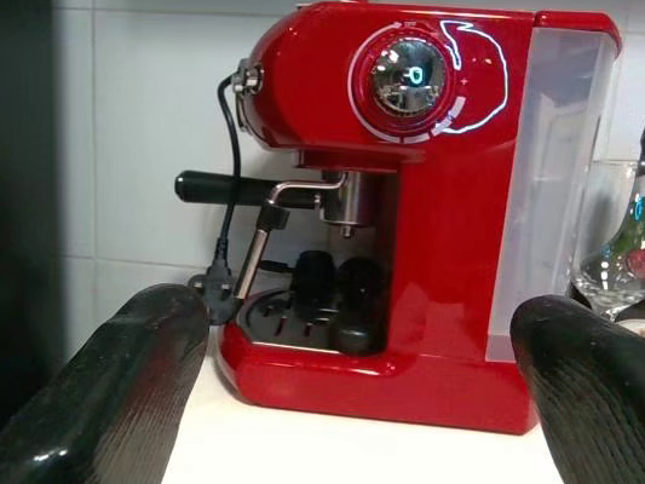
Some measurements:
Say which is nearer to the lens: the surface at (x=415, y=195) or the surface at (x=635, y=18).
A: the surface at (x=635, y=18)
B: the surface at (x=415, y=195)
B
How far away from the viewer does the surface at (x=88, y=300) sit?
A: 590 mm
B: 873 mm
A
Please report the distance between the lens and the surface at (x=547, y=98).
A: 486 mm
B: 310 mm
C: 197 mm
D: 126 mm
B
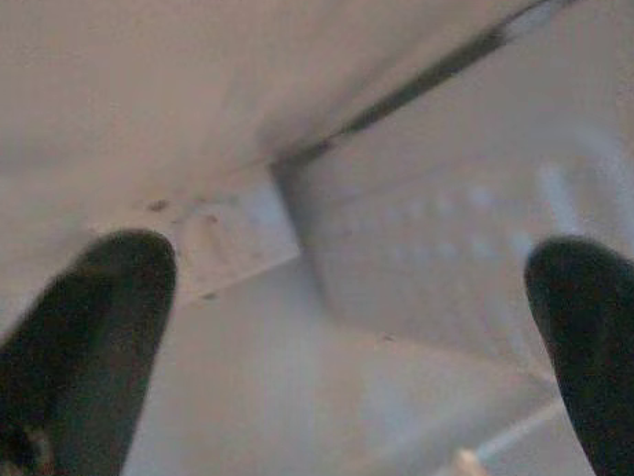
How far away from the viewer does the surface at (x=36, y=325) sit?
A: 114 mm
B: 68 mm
B
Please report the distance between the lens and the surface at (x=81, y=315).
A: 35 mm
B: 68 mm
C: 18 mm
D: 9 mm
B
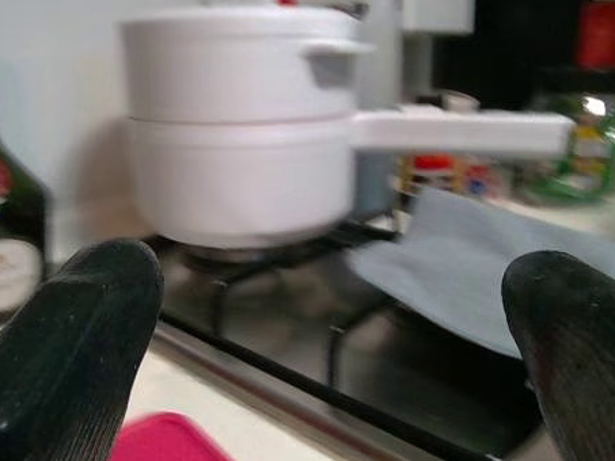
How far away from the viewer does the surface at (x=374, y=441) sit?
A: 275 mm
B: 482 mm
A
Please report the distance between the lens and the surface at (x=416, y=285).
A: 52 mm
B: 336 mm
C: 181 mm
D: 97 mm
B
